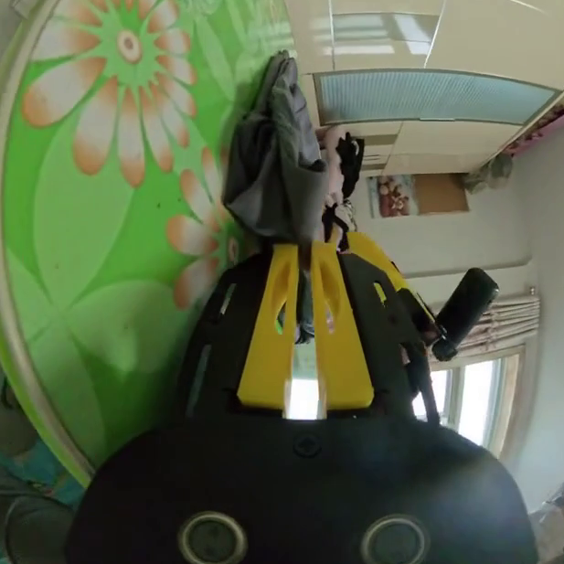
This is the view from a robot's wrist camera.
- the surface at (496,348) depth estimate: 2.08 meters.
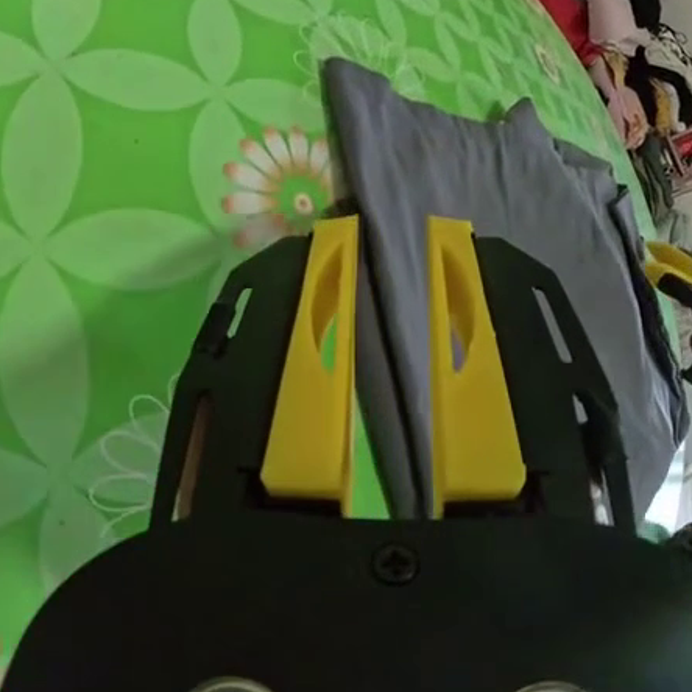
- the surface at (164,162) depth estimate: 0.16 meters.
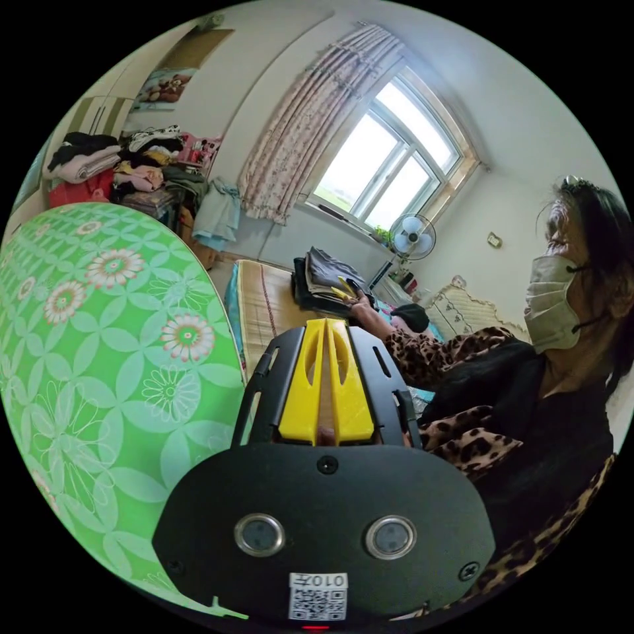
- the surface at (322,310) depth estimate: 1.02 meters.
